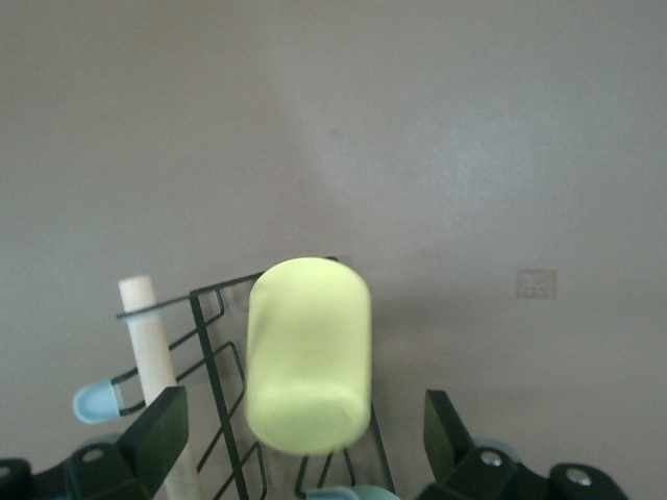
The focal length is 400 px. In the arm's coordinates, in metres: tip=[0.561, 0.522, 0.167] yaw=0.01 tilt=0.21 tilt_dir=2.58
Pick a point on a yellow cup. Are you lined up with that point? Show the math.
Yellow cup: at (310, 355)
Going straight down, the gripper lands at: (314, 389)
Gap right in the image ≈ -0.004 m
Gap up in the image ≈ 0.013 m
Image right, in the arm's axes = (cos(yaw), sin(yaw)) = (cos(0.01), sin(0.01)) = (1.000, 0.010)
Image up, in the arm's axes = (-sin(yaw), cos(yaw)) = (-0.010, 1.000)
Move = gap right × image right + gap up × image up = -0.004 × (1.000, 0.010) + 0.013 × (-0.010, 1.000) = (-0.004, 0.013) m
New position = tip + move = (0.561, 0.522) + (-0.004, 0.013) = (0.557, 0.535) m
Distance to move = √((-0.004)² + 0.013²) = 0.014 m
Lined up (within 0.02 m)? 0.014 < 0.02, so yes
